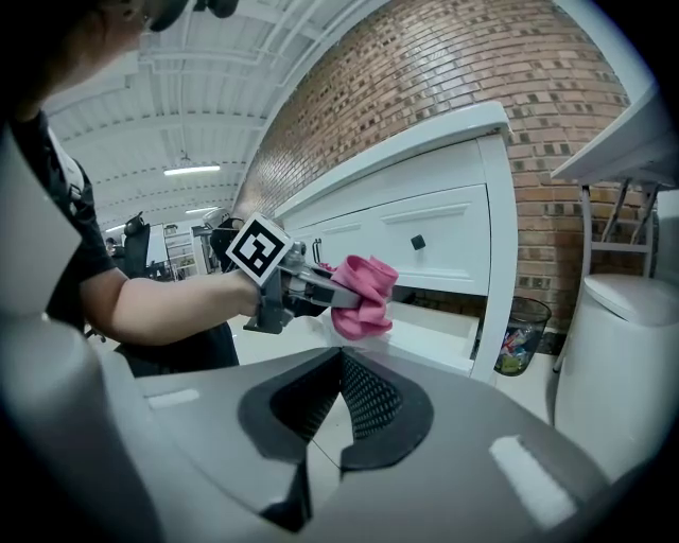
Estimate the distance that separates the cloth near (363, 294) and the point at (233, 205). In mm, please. 6160 mm.
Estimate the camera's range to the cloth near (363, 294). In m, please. 0.21 m.
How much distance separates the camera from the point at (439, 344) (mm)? 338 mm.
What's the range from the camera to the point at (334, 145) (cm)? 104 cm.
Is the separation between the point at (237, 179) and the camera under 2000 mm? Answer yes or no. No.
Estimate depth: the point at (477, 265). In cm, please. 27 cm.
